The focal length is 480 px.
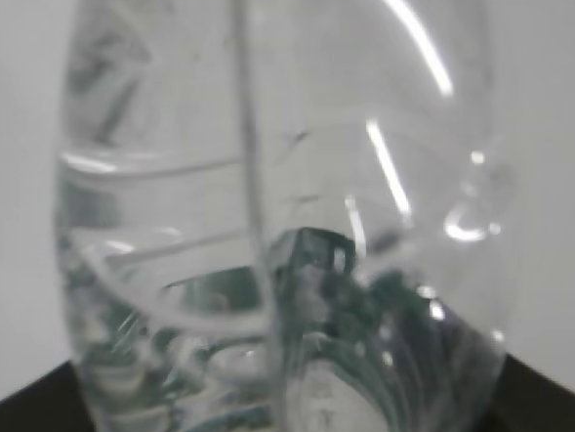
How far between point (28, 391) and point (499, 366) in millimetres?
74

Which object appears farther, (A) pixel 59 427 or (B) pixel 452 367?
(B) pixel 452 367

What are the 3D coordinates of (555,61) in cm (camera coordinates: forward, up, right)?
(32.3, 10.5, 18.2)

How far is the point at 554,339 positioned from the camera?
12.09 inches

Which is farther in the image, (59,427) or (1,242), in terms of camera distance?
(1,242)

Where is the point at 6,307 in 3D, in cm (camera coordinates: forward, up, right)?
(33.8, -6.3, -19.4)

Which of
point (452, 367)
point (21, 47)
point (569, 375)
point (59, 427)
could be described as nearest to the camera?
point (59, 427)

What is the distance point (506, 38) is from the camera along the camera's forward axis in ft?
1.110

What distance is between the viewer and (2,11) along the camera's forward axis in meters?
0.347

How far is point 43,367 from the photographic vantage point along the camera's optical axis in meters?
0.377

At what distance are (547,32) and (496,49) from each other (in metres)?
0.033

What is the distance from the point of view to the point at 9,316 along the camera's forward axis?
1.120ft

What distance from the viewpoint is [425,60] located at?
355 millimetres

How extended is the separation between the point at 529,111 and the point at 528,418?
31.2 cm

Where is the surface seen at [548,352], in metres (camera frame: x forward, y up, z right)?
(0.309, -0.086, 0.164)

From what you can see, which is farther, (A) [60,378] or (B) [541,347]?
(B) [541,347]

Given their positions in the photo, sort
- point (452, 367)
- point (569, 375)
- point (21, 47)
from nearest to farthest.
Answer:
point (452, 367)
point (569, 375)
point (21, 47)

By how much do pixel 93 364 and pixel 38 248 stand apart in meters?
0.339

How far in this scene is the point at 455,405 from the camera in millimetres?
77

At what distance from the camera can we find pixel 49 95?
0.403m

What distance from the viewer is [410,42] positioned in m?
0.357
